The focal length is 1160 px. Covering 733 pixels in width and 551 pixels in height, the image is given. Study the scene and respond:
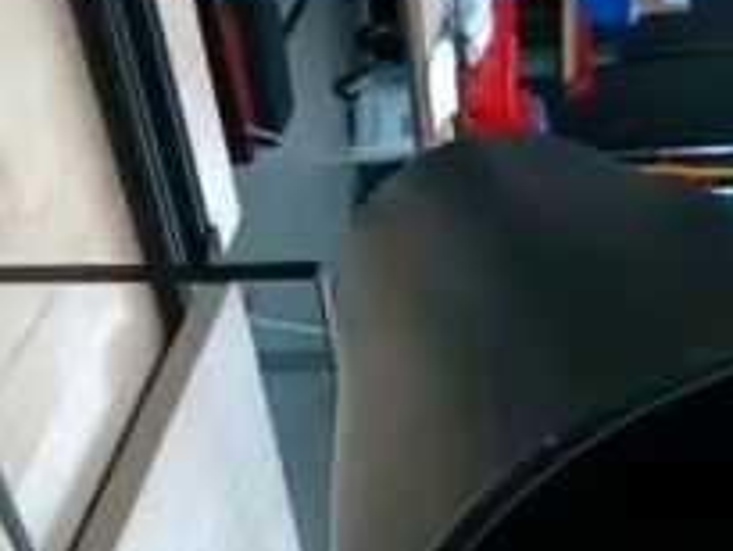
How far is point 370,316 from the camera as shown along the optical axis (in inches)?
5.74

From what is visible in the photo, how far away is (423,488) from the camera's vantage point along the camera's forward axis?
0.092 meters

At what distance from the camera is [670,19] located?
480.4 cm

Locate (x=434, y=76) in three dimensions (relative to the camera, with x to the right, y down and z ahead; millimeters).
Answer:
(122, -381, 2369)

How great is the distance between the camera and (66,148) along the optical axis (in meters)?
0.613

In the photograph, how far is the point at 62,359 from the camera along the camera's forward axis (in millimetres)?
600

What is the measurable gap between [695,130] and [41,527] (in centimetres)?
471.8

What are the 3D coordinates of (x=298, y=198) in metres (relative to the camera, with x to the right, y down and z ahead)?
(-0.239, -0.244, 3.883)

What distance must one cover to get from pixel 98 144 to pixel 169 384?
31.0 centimetres

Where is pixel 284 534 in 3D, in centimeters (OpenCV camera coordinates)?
(-3.6, 11.2, 48.7)

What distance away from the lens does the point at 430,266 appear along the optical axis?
0.141 m

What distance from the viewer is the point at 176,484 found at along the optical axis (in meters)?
0.365

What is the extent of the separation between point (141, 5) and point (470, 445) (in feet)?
2.024

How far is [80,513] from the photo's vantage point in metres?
0.612

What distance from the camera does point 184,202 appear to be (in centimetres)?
72.6
